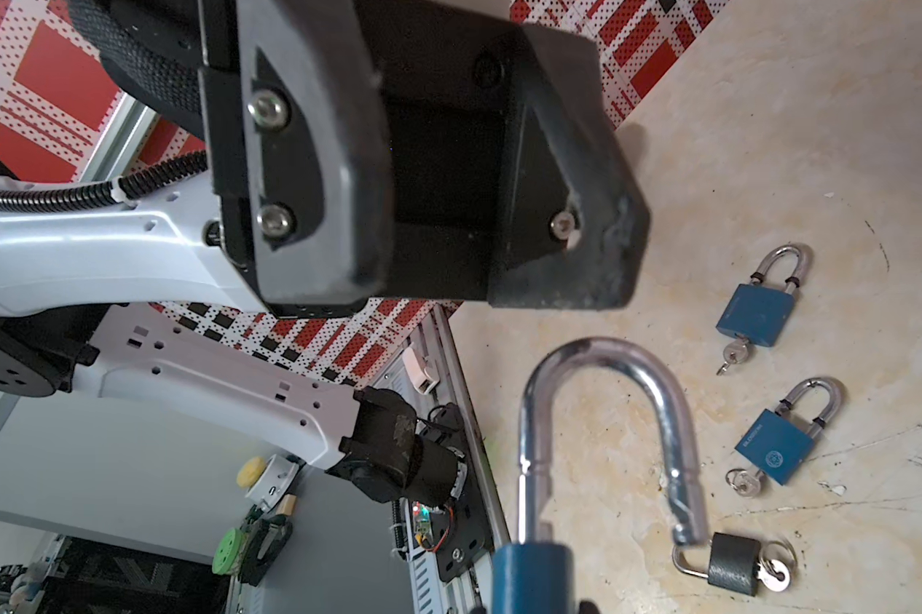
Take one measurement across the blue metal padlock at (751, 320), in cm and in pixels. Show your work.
Real size ≈ 10.7 cm
Endpoints: (728, 367), (791, 243)
Size in the image = sqrt((791 - 728)^2 + (367 - 243)^2) = 139 px
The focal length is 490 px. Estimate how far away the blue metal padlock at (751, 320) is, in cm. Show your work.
Depth = focal length * real size / size in the image = 490 * 10.7 / 139 = 37.7 cm
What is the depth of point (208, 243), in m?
0.243
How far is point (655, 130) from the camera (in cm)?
58.2
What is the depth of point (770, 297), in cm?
37.0
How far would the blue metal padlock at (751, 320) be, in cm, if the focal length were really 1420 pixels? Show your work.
Depth = focal length * real size / size in the image = 1420 * 10.7 / 139 = 109.3 cm
